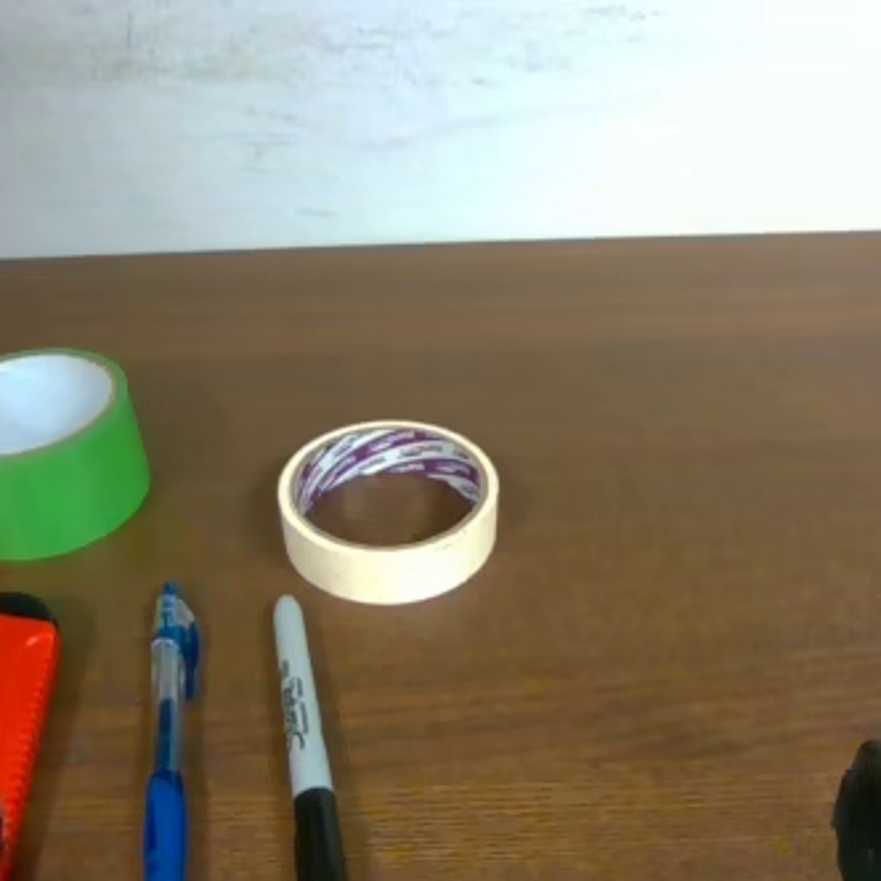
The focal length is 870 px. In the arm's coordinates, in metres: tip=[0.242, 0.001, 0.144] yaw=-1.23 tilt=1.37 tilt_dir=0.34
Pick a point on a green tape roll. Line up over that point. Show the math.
Green tape roll: pixel (57, 452)
Spot straight below the gripper: below the picture
Offset right in the picture ≈ -0.142 m
Offset up in the picture ≈ 0.213 m
Picture right, in the arm's axes = (cos(yaw), sin(yaw)) = (cos(-1.23), sin(-1.23)) = (0.334, -0.942)
Picture up, in the arm's axes = (-sin(yaw), cos(yaw)) = (0.942, 0.334)
Move = offset right × picture right + offset up × picture up = -0.142 × (0.334, -0.942) + 0.213 × (0.942, 0.334) = (0.153, 0.205) m
New position = tip + move = (0.242, 0.001) + (0.153, 0.205) = (0.395, 0.206) m
Length of the move = √(0.153² + 0.205²) = 0.256 m
Lined up before moving (within 0.02 m)? 0.256 ≥ 0.02, so no
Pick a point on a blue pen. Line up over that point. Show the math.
Blue pen: pixel (173, 619)
Spot straight below the gripper: below the picture
Offset right in the picture ≈ -0.094 m
Offset up in the picture ≈ 0.166 m
Picture right, in the arm's axes = (cos(yaw), sin(yaw)) = (cos(-1.23), sin(-1.23)) = (0.334, -0.942)
Picture up, in the arm's axes = (-sin(yaw), cos(yaw)) = (0.942, 0.334)
Move = offset right × picture right + offset up × picture up = -0.094 × (0.334, -0.942) + 0.166 × (0.942, 0.334) = (0.125, 0.144) m
New position = tip + move = (0.242, 0.001) + (0.125, 0.144) = (0.367, 0.145) m
Length of the move = √(0.125² + 0.144²) = 0.191 m
Lined up before moving (within 0.02 m)? 0.191 ≥ 0.02, so no
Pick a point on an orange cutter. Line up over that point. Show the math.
Orange cutter: pixel (9, 627)
Spot straight below the gripper: below the picture
Offset right in the picture ≈ -0.149 m
Offset up in the picture ≈ 0.155 m
Picture right, in the arm's axes = (cos(yaw), sin(yaw)) = (cos(-1.23), sin(-1.23)) = (0.334, -0.942)
Picture up, in the arm's axes = (-sin(yaw), cos(yaw)) = (0.942, 0.334)
Move = offset right × picture right + offset up × picture up = -0.149 × (0.334, -0.942) + 0.155 × (0.942, 0.334) = (0.096, 0.192) m
New position = tip + move = (0.242, 0.001) + (0.096, 0.192) = (0.338, 0.193) m
Length of the move = √(0.096² + 0.192²) = 0.215 m
Lined up before moving (within 0.02 m)? 0.215 ≥ 0.02, so no
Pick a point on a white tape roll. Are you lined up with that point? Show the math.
White tape roll: pixel (375, 574)
Spot straight below the gripper: below the picture
Offset right in the picture ≈ -0.019 m
Offset up in the picture ≈ 0.182 m
Picture right, in the arm's axes = (cos(yaw), sin(yaw)) = (cos(-1.23), sin(-1.23)) = (0.334, -0.942)
Picture up, in the arm's axes = (-sin(yaw), cos(yaw)) = (0.942, 0.334)
Move = offset right × picture right + offset up × picture up = -0.019 × (0.334, -0.942) + 0.182 × (0.942, 0.334) = (0.165, 0.079) m
New position = tip + move = (0.242, 0.001) + (0.165, 0.079) = (0.407, 0.080) m
Length of the move = √(0.165² + 0.079²) = 0.183 m
Lined up (within 0.02 m)? 0.183 ≥ 0.02, so no
